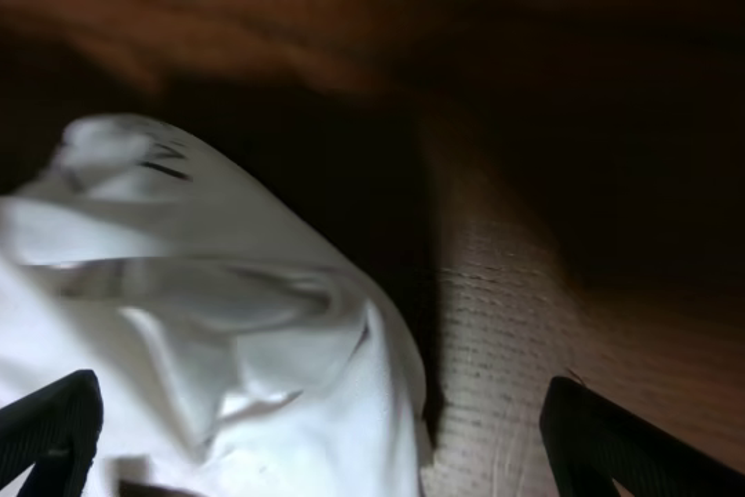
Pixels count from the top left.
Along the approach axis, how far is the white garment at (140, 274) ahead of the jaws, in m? About 0.037 m.
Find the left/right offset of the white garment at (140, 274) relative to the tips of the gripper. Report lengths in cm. 5.0 cm left.
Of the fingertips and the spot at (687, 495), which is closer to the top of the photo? The fingertips.
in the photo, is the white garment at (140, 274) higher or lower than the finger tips Higher.
